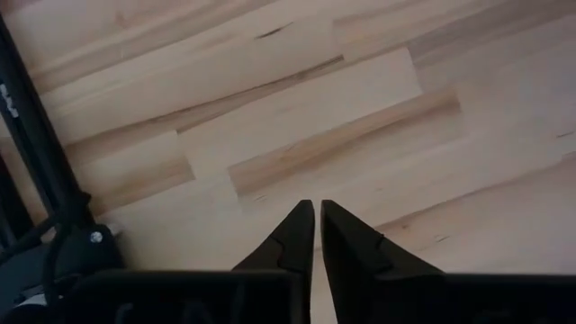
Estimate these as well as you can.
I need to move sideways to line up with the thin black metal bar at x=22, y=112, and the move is 23.5 cm to the left.
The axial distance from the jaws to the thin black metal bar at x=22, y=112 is 14.5 cm.
